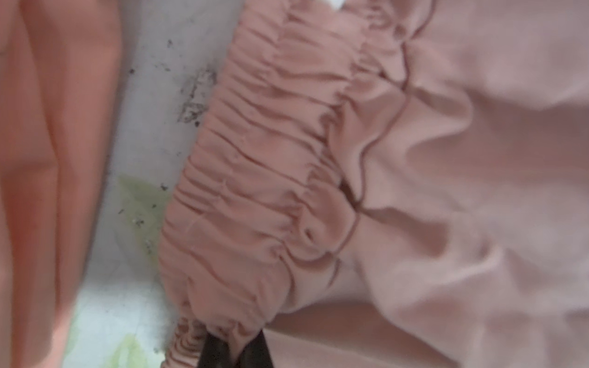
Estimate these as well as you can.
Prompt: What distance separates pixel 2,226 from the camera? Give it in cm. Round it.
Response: 6 centimetres

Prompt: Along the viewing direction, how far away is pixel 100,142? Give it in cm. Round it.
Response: 8 centimetres

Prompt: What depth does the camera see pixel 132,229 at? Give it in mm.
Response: 98 millimetres

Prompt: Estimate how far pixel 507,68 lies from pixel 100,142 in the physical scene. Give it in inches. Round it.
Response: 4 inches

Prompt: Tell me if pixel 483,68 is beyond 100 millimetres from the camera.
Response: No

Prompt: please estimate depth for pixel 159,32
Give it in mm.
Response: 83 millimetres

